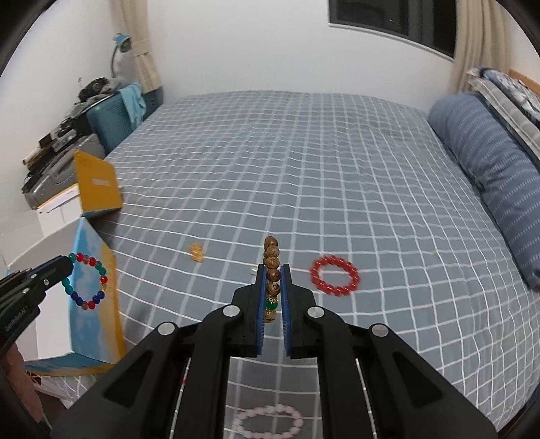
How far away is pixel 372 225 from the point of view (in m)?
0.381

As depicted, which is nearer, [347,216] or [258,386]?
[258,386]

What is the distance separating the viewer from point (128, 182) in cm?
51.9

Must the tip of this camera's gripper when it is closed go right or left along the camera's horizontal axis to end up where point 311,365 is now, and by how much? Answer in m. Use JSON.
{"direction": "right", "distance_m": 0.044}

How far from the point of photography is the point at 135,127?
837 mm

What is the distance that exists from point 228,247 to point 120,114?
38.76 inches

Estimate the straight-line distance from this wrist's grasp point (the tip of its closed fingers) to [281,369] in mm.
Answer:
169

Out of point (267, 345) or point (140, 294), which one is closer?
point (267, 345)

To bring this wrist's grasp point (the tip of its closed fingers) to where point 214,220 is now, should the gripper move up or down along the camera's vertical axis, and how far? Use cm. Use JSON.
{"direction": "up", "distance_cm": 3.7}

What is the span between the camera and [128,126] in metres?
0.802

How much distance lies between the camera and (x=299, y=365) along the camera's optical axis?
212 millimetres

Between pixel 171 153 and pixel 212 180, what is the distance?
0.272 metres

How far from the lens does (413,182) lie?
489 millimetres

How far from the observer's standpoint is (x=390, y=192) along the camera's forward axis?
461 mm

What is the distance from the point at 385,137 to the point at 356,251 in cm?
58.0

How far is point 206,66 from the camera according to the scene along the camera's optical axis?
0.852 m

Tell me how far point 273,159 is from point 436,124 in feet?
2.548

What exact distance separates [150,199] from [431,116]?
115.4cm

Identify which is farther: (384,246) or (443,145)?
(443,145)

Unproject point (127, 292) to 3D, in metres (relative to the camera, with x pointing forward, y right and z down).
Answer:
(0.276, -0.254, 0.124)

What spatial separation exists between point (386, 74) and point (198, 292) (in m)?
1.168

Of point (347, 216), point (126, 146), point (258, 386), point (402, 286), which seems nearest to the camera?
point (258, 386)

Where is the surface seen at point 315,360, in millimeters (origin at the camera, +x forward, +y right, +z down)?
(215, 51, 177)

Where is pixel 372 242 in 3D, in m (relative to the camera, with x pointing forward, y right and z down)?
(0.349, 0.176, 0.041)

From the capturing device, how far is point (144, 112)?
86.8cm

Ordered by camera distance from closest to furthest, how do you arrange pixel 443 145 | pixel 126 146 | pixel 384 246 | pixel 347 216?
pixel 384 246, pixel 347 216, pixel 443 145, pixel 126 146

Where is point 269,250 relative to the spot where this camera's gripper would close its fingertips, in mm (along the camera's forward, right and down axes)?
(1, -5, -18)
